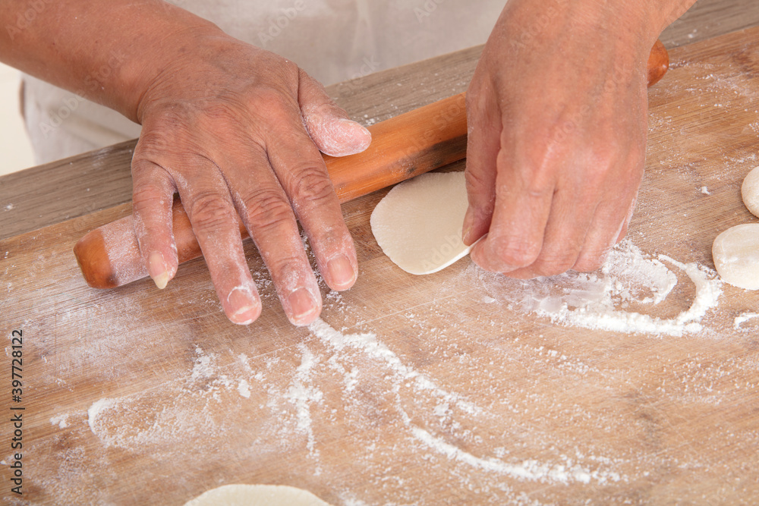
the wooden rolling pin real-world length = 13.4 inches
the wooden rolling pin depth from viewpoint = 15.5 inches
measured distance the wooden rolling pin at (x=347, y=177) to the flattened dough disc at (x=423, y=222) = 1.9 inches
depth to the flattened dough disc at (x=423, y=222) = 15.7 inches
